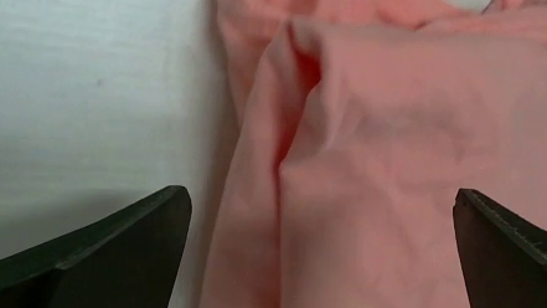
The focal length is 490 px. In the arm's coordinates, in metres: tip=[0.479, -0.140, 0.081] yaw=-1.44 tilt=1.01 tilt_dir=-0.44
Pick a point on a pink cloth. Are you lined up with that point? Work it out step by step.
Pink cloth: pixel (383, 96)
Going straight down, the gripper lands at: (252, 181)
Gap right in the picture ≈ 0.052 m
Gap up in the picture ≈ 0.032 m
Picture right, in the arm's axes = (cos(yaw), sin(yaw)) = (cos(-1.44), sin(-1.44)) = (0.130, -0.991)
Picture up, in the arm's axes = (-sin(yaw), cos(yaw)) = (0.991, 0.130)
Move = gap right × picture right + gap up × picture up = 0.052 × (0.130, -0.991) + 0.032 × (0.991, 0.130) = (0.038, -0.047) m
New position = tip + move = (0.479, -0.140) + (0.038, -0.047) = (0.517, -0.187) m
Length of the move = √(0.038² + (-0.047)²) = 0.060 m
Lined up (within 0.02 m)? 0.060 ≥ 0.02, so no
